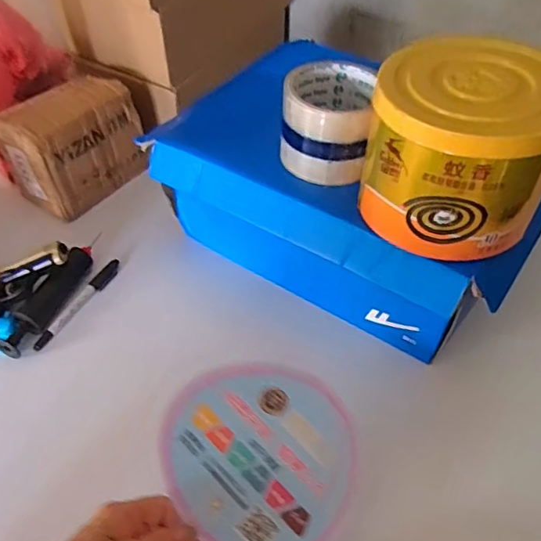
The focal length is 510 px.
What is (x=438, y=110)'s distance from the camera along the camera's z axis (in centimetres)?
39.1

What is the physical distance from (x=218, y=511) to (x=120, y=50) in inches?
22.59

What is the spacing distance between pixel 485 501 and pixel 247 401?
25.5 cm

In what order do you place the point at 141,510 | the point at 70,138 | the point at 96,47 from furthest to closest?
the point at 96,47, the point at 70,138, the point at 141,510

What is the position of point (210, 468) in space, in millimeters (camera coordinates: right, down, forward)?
(-46, 152, 361)

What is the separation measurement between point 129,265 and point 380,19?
47.6cm

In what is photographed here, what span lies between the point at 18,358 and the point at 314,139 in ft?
1.14

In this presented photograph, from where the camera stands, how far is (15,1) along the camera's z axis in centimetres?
70.8

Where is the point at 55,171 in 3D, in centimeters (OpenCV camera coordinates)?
(-24.0, -9.6, 60.9)

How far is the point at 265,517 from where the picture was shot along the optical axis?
0.34m

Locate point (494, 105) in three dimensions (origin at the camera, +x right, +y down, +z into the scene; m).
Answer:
(0.147, -0.098, 0.385)

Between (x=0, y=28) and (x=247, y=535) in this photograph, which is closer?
(x=247, y=535)

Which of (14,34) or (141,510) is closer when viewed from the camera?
(141,510)

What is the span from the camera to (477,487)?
0.46 metres

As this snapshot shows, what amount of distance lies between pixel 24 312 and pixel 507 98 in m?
0.46

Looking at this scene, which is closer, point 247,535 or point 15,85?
point 247,535

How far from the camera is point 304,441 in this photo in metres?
0.38

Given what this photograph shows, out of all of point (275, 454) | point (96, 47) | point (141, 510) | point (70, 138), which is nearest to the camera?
point (141, 510)

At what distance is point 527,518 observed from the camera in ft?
1.40

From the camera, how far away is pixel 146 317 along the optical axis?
557mm

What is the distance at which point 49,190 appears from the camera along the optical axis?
0.62 meters

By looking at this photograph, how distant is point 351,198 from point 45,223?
424mm

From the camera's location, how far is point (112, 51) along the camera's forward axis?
70.9 centimetres
